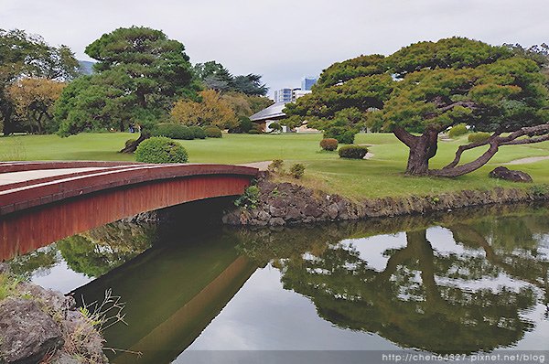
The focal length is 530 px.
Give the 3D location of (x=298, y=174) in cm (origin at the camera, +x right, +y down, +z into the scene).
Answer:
(86, -28, 1866)

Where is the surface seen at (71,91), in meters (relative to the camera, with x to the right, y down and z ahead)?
(-10.71, -4.81, 27.77)

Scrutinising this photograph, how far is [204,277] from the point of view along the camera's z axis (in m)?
12.2

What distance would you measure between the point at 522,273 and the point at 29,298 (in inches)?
434

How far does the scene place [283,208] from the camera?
17750 mm

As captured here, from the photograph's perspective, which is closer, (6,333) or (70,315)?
(6,333)

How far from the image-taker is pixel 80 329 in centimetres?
577

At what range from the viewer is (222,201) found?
1795 centimetres

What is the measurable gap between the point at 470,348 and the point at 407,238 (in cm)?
828

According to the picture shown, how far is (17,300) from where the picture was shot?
16.6 ft

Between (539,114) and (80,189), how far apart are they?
755 inches

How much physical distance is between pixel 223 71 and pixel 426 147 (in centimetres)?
5629

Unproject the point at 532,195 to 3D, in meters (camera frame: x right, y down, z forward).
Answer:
(11.42, 0.59, 23.30)

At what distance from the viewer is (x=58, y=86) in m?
42.7

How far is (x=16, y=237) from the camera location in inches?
311

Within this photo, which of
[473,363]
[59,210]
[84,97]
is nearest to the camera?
[473,363]

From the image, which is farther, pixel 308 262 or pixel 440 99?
pixel 440 99

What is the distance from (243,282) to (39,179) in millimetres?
5009

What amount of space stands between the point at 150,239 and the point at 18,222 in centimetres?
807

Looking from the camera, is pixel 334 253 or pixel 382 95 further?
pixel 382 95

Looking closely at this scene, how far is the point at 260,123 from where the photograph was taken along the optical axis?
2603 inches

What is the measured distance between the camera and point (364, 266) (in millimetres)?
13078

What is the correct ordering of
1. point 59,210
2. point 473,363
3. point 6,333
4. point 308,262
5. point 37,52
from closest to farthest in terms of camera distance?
point 6,333 → point 473,363 → point 59,210 → point 308,262 → point 37,52
